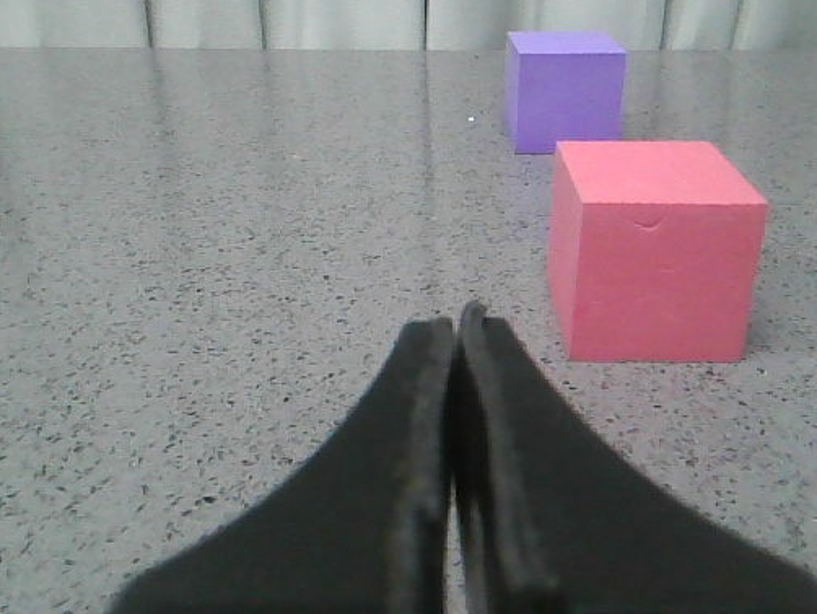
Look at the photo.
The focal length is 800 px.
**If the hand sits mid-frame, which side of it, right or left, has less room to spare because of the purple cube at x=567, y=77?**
Right.

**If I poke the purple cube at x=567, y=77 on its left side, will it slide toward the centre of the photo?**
No.

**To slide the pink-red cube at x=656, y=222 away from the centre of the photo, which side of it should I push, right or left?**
Left.

